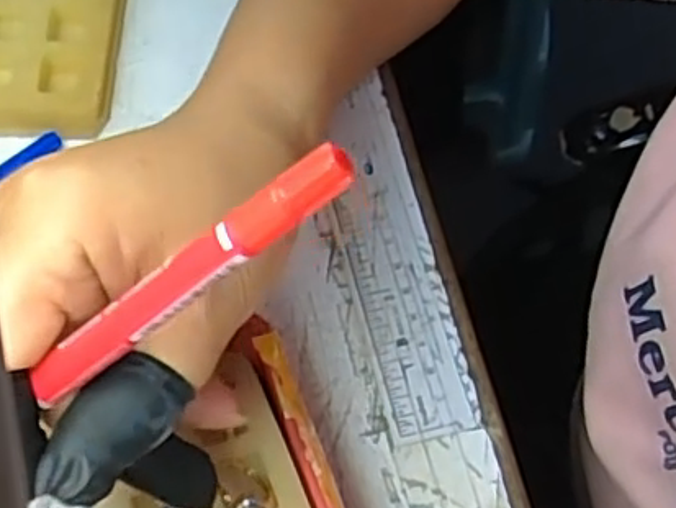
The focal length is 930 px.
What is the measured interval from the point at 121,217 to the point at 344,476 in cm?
13.1

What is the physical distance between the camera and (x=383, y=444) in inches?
11.71

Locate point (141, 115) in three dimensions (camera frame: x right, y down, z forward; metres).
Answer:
(-0.075, -0.053, 0.352)

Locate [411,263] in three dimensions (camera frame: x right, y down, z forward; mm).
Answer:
(26, 3, 327)

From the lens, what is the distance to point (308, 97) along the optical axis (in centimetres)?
25.9

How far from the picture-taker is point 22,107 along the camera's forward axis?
1.084 feet

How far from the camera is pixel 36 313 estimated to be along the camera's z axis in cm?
19.3

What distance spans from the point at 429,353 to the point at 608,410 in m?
0.066

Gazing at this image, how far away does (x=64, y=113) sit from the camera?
0.334 m

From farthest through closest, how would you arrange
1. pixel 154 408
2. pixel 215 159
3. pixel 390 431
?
pixel 390 431 > pixel 215 159 > pixel 154 408

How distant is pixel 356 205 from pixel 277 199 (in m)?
0.174

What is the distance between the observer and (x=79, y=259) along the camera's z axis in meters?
0.195

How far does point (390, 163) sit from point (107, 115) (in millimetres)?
109

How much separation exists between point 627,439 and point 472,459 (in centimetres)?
5.6

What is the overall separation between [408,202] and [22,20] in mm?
168

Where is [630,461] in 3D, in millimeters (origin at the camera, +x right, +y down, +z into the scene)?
(96, 68, 309)

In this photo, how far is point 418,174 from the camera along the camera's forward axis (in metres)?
0.348

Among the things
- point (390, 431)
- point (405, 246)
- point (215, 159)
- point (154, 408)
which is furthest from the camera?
point (405, 246)

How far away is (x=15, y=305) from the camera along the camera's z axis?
0.626 feet

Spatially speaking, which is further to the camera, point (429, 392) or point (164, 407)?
point (429, 392)

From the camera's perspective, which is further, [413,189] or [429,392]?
[413,189]

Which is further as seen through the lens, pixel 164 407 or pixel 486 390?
pixel 486 390

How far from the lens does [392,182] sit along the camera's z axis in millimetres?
343
